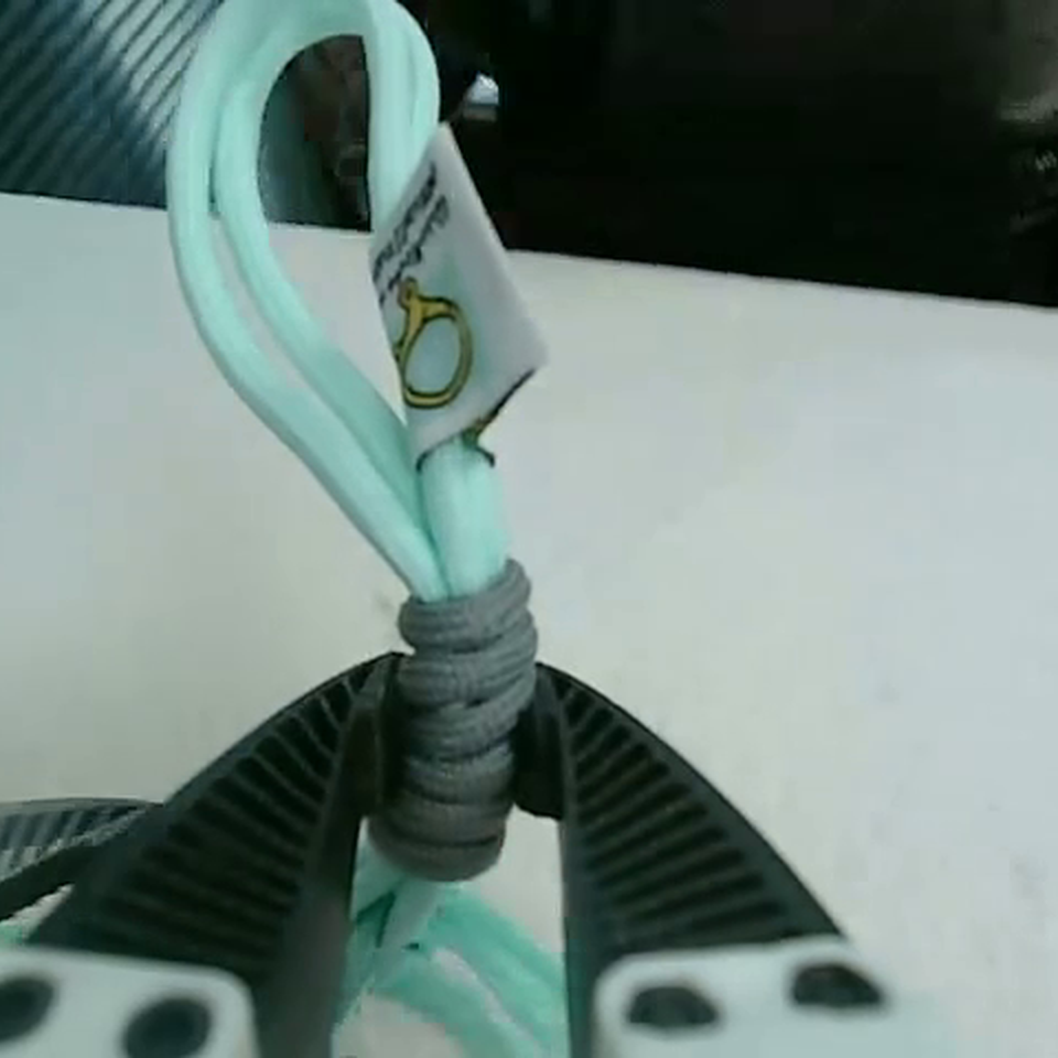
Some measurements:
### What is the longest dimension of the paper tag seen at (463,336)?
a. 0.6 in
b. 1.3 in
b

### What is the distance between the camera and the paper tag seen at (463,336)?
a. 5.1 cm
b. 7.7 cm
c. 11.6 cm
c

